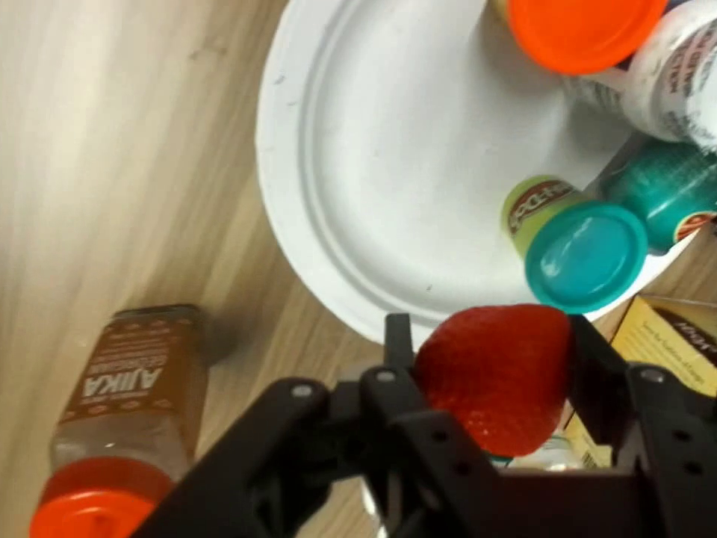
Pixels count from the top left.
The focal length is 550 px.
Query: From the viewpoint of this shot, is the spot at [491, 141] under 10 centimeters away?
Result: no
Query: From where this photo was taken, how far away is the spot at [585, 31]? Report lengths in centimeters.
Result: 17.4 centimeters from the camera.
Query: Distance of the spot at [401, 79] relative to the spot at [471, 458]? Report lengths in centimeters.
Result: Somewhere around 17.5 centimeters.
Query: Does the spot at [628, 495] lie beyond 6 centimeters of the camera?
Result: yes
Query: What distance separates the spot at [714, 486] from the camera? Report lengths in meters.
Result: 0.080 meters.
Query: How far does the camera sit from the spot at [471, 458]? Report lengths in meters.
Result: That's 0.089 meters.
